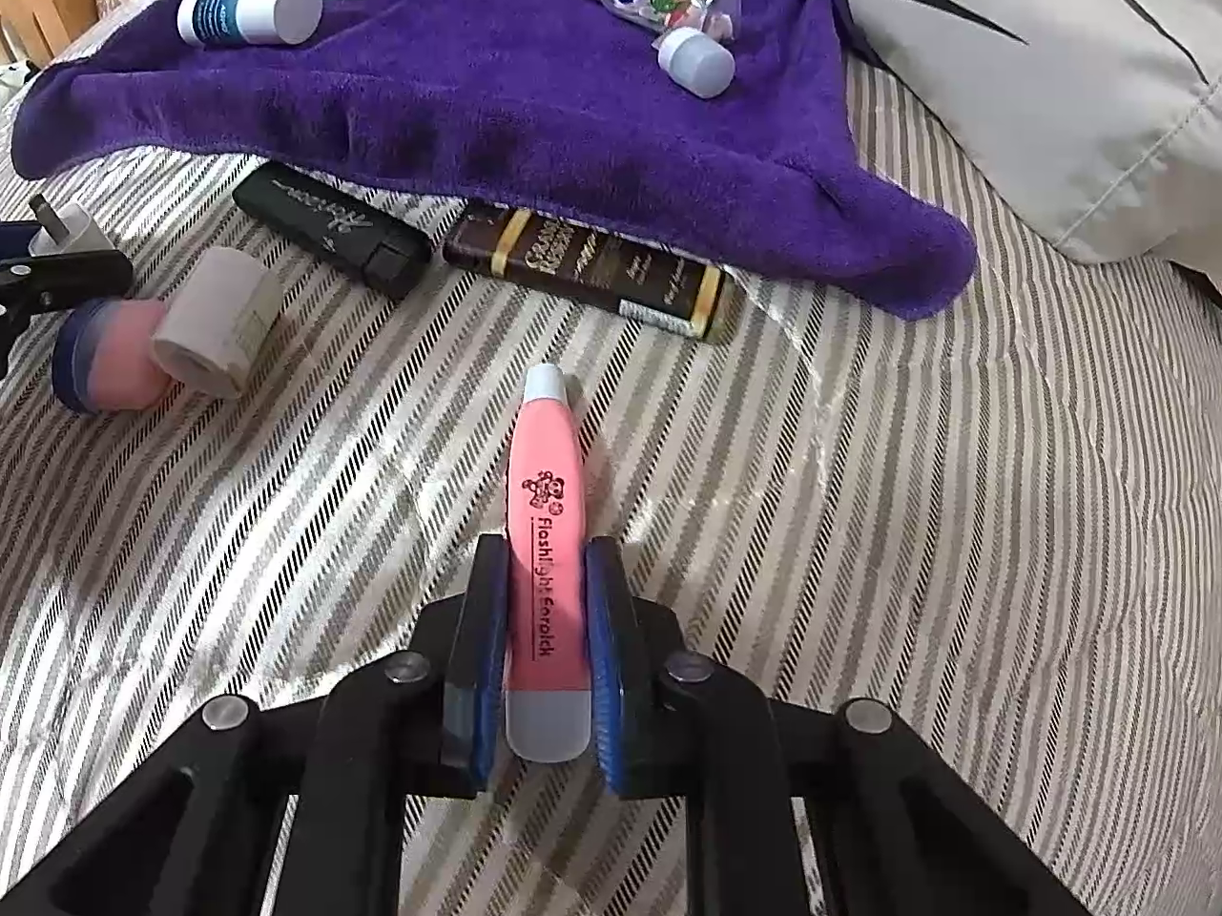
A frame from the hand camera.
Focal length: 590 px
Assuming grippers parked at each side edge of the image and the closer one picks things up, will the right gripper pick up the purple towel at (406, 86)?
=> no
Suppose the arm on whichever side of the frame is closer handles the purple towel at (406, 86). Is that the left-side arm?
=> yes
